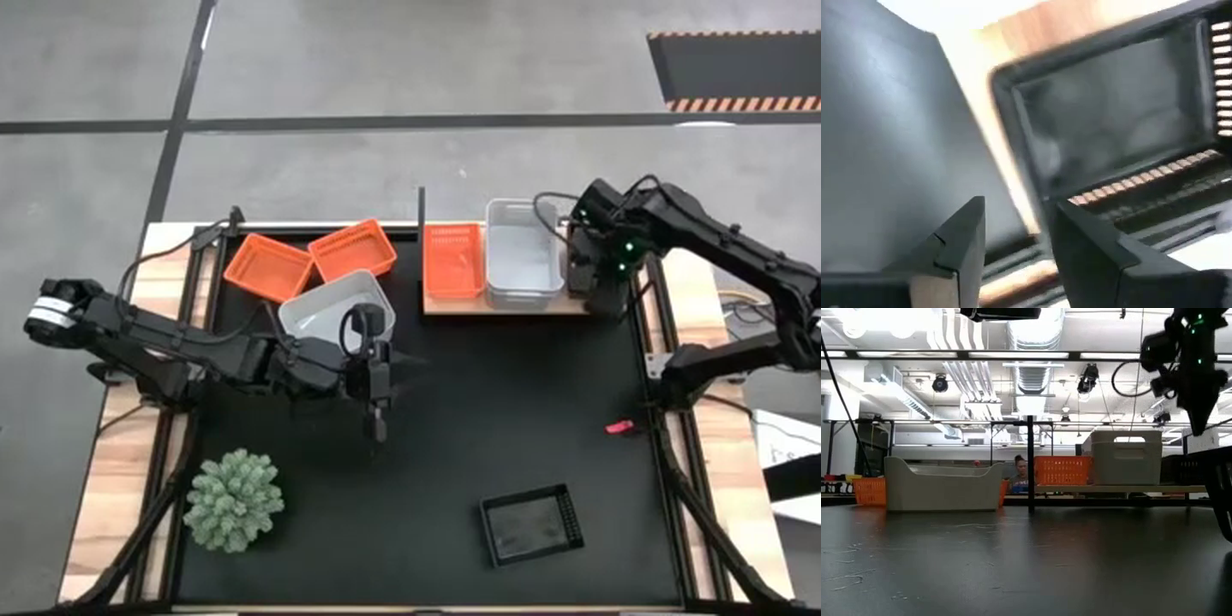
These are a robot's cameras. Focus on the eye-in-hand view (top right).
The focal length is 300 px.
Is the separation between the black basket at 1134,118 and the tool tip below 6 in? nope
